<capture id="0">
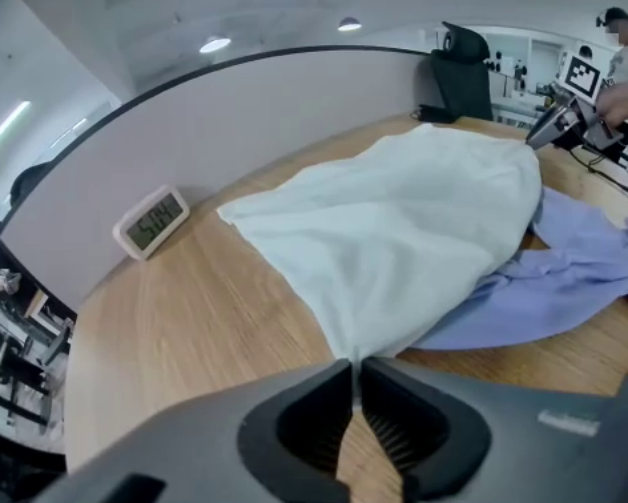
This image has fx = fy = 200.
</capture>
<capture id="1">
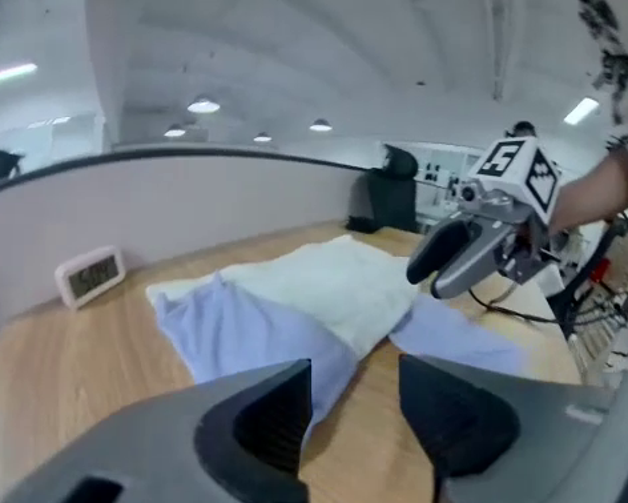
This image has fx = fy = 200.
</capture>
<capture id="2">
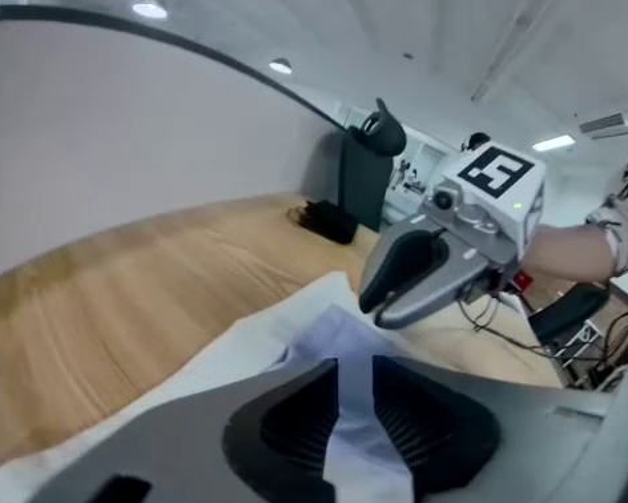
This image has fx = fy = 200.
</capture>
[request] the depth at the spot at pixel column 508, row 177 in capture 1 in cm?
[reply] 13.0
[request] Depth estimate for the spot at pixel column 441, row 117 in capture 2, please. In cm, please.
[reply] 342.7
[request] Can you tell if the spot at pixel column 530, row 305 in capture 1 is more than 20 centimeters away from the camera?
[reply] Yes.
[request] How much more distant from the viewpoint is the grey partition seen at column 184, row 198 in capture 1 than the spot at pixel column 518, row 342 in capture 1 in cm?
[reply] 27.0
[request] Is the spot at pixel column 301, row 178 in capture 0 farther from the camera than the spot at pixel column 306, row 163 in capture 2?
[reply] No.
